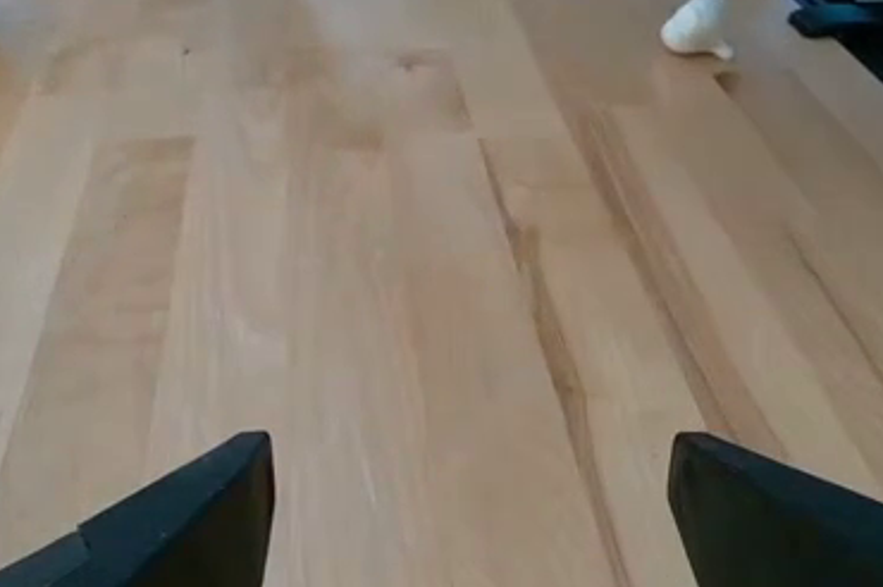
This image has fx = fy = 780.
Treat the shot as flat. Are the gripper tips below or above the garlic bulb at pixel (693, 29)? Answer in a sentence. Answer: The gripper tips appear below the garlic bulb at pixel (693, 29) in the shot.
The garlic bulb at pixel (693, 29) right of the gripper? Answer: yes
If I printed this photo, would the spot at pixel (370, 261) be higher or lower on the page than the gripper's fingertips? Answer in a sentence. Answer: The spot at pixel (370, 261) is higher in the photo.
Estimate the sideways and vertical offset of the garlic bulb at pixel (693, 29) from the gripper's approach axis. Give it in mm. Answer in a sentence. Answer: The in-plane displacement from the gripper axis to the garlic bulb at pixel (693, 29) amounts to 151 millimetres to the right and 76 millimetres up.
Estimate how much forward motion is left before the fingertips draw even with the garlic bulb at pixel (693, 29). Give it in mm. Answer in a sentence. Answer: Ignoring sideways offset, the garlic bulb at pixel (693, 29) is ahead of the fingertips along the tool axis by 373 millimetres.
